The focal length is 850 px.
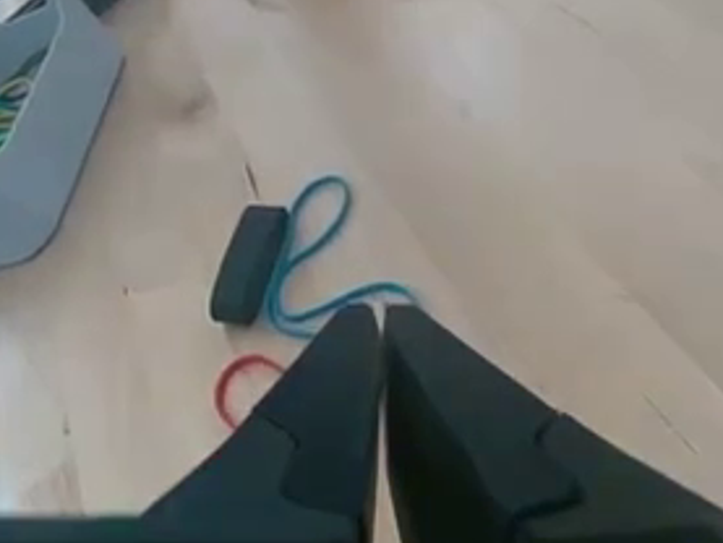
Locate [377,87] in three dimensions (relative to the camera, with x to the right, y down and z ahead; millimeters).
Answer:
(7, -92, 419)

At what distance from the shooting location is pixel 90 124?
529 mm

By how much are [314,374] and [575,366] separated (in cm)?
22.1

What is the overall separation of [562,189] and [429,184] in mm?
61

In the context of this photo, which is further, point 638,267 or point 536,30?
point 536,30

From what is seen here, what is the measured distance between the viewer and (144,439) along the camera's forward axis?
1.224 feet

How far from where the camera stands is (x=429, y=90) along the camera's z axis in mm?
398

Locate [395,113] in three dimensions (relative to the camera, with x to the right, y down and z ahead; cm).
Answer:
(1.5, -7.5, 40.1)

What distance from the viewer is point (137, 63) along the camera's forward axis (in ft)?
1.85

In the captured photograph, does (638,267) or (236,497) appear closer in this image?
(236,497)

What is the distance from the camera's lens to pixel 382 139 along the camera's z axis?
1.302 feet

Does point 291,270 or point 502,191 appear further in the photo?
point 291,270

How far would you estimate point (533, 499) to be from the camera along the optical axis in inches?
2.47

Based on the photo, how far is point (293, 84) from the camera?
1.501ft

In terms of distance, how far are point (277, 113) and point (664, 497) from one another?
1.327 feet

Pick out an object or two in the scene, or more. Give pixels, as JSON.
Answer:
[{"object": "thin blue rubber band", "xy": [283, 288]}]

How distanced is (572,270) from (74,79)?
353mm

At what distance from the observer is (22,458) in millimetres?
410
